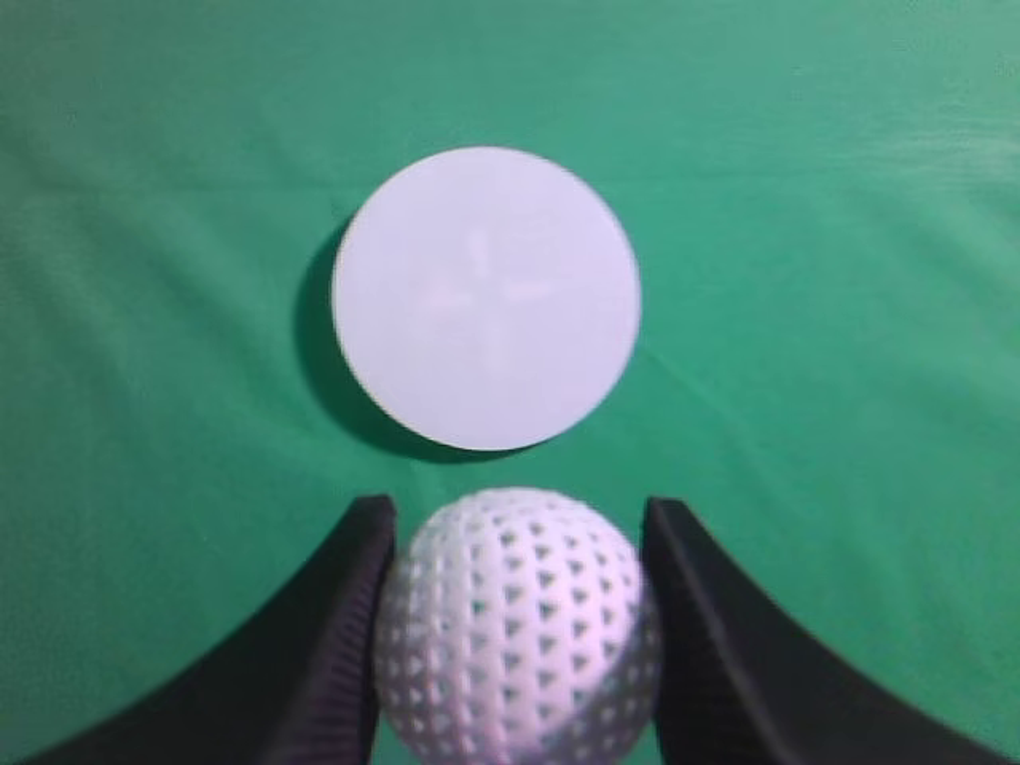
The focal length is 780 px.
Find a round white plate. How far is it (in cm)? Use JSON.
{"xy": [486, 297], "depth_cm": 31.0}
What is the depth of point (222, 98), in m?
0.35
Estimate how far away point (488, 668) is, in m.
0.09
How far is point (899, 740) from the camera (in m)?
0.06
